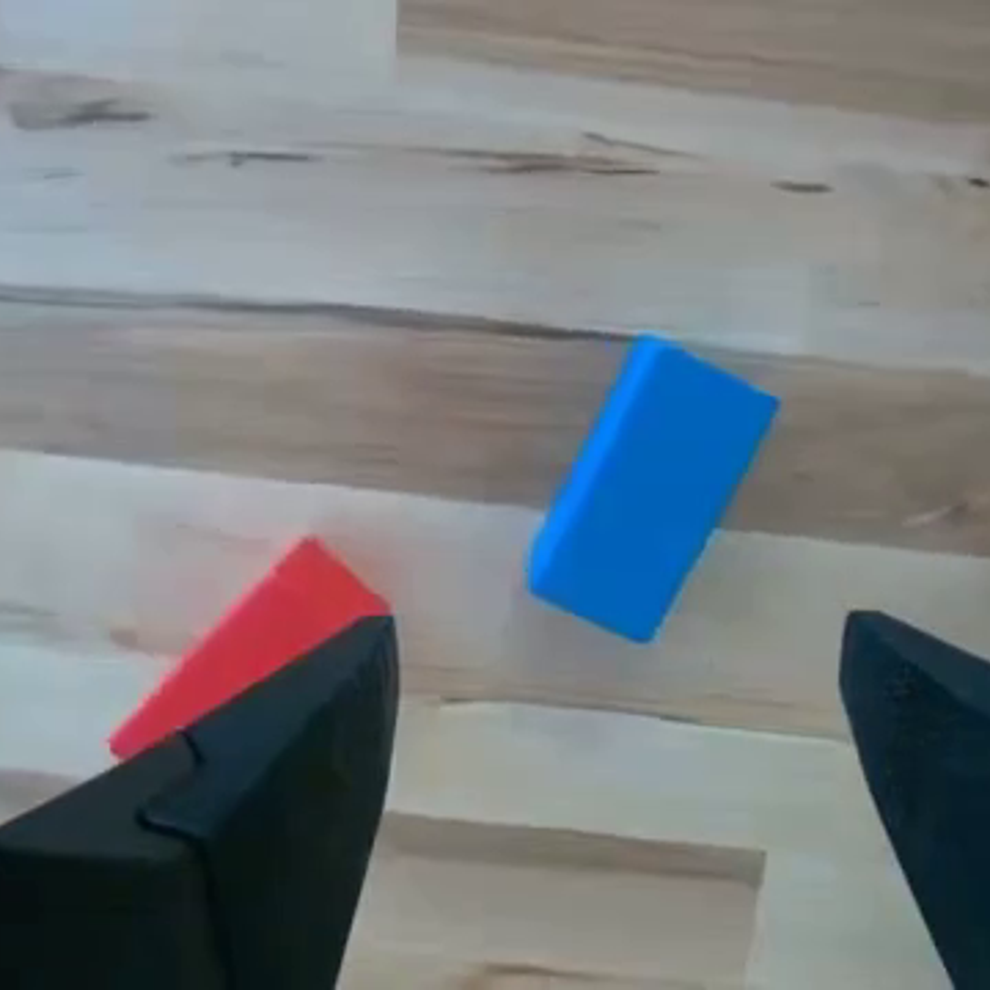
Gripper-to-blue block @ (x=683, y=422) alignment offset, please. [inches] 0.8 inches to the right, then 0.2 inches up
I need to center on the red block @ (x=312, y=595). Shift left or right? left
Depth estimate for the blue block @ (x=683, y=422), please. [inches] ~7.3 inches
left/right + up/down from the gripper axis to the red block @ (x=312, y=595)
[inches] 2.6 inches to the left, then 1.7 inches down
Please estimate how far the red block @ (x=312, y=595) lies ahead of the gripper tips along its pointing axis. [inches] ~3.9 inches
